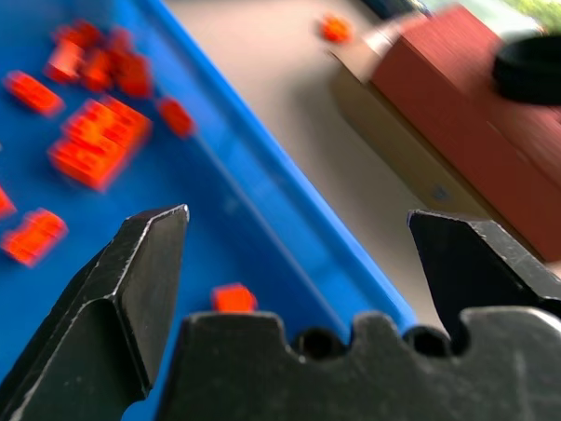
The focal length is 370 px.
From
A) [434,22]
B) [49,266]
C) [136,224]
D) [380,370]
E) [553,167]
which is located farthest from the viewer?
[434,22]

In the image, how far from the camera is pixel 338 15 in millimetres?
454

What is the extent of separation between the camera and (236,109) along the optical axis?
0.233 metres

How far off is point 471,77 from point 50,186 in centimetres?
31.7

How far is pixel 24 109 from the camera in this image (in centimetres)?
24.9

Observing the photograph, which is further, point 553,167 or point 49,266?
point 553,167

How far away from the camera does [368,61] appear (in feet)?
1.155

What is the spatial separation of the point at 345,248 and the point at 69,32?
0.268 m

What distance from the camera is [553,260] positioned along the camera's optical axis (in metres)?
0.285

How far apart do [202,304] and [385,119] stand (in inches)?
8.63

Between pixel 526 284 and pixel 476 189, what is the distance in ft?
0.885

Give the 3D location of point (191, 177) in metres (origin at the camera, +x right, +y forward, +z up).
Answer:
(-0.065, 0.266, 0.024)

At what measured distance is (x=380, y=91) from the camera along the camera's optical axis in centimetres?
32.6

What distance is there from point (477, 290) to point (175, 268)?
6.7 cm

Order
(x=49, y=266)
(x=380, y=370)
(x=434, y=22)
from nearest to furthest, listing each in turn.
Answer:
(x=380, y=370)
(x=49, y=266)
(x=434, y=22)

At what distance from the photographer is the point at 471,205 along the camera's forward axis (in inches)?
11.99

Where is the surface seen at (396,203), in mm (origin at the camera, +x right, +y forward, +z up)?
(106, 336, 7)

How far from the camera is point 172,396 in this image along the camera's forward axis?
0.044 m

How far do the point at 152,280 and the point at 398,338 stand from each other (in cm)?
4.7

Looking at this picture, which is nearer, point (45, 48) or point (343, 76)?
point (45, 48)

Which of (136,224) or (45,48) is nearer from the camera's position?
(136,224)

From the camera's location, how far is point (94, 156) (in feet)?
0.749

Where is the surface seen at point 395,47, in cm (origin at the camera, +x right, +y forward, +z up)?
(9.3, 29.6, 13.2)
